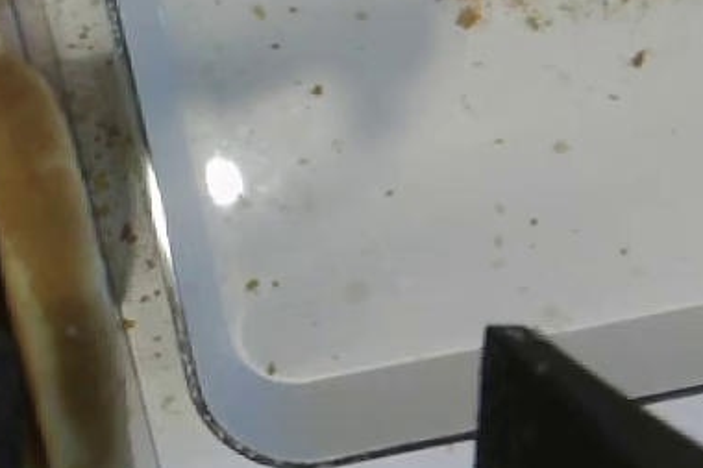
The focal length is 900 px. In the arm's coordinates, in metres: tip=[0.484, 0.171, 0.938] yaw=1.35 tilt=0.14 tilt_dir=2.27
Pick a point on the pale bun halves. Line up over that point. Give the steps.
Pale bun halves: at (10, 272)
Going straight down, the gripper lands at: (206, 183)
Error right in the image ≈ -0.034 m
Error up in the image ≈ 0.011 m (measured in the arm's xy plane; from this camera angle, the point appears below the landing spot)
Image right, in the arm's axes = (cos(yaw), sin(yaw)) = (cos(1.35), sin(1.35)) = (0.219, 0.976)
Image up, in the arm's axes = (-sin(yaw), cos(yaw)) = (-0.976, 0.219)
Move = error right × image right + error up × image up = -0.034 × (0.219, 0.976) + 0.011 × (-0.976, 0.219) = (-0.018, -0.031) m
New position = tip + move = (0.484, 0.171) + (-0.018, -0.031) = (0.466, 0.140) m
Length of the move = √((-0.018)² + (-0.031)²) = 0.036 m
Lined up to begin with (within 0.02 m)? 0.036 ≥ 0.02, so no
